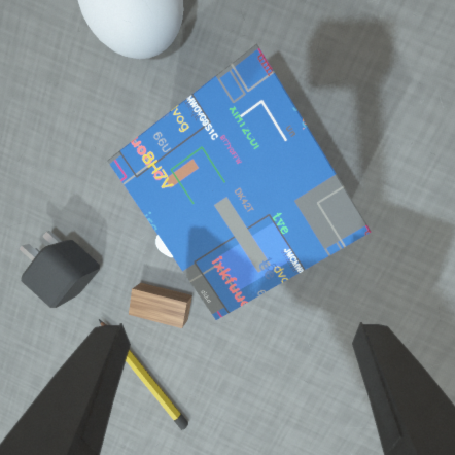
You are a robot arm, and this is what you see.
<question>Along the tool's pointing axis, how far past the tip is the surface at 328,416? Tell me briefly.</question>
<answer>5.4 cm.</answer>
<question>On which side, left or right, of the fingers is the pencil at pixel 154,389? Tell me briefly.</question>
<answer>Confirmed: left.</answer>
<question>Is the charger at pixel 58,270 to the gripper's left or to its right? Tell me briefly.</question>
<answer>My answer: left.</answer>
<question>lateral offset of the surface at 447,94 from the gripper fingers? Tell me briefly.</question>
<answer>Roughly 14.6 cm to the right for the surface at 447,94.</answer>
